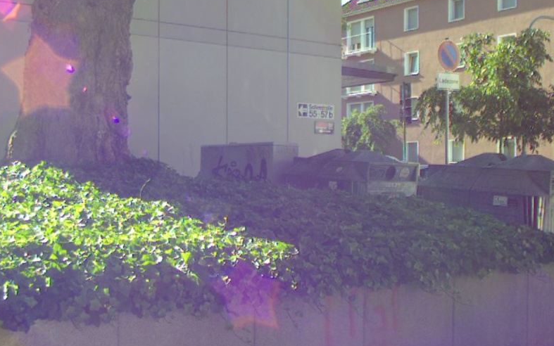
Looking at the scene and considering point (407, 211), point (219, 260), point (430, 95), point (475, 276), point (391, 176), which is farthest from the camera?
point (430, 95)

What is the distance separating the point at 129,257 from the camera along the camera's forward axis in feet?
13.5

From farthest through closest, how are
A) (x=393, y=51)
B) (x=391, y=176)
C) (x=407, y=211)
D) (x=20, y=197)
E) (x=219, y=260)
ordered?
(x=393, y=51), (x=391, y=176), (x=407, y=211), (x=20, y=197), (x=219, y=260)

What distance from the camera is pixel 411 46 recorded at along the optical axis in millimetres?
46616

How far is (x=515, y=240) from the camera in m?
6.40

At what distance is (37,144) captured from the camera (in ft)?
24.7

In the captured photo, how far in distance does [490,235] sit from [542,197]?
1738 mm

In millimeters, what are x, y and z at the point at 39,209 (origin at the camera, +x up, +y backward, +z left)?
(-268, -5019, 1791)

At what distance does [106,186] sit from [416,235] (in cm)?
281

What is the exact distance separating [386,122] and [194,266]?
4186 cm

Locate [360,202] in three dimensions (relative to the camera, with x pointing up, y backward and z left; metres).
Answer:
(-0.26, -6.59, -0.74)

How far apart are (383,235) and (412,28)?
140 feet

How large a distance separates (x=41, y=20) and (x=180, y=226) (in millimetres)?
3855

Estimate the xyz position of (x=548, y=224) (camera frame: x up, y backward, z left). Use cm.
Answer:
(-52, -777, -276)

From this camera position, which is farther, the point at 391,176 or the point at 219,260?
the point at 391,176

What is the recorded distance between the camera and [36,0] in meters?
7.60

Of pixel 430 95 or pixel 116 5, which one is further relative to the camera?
pixel 430 95

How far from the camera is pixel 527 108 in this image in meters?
19.7

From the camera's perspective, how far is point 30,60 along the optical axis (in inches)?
295

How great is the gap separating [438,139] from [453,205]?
128 feet

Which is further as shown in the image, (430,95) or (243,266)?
(430,95)

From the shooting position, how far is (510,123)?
1986cm

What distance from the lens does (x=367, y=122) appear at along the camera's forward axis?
147 feet
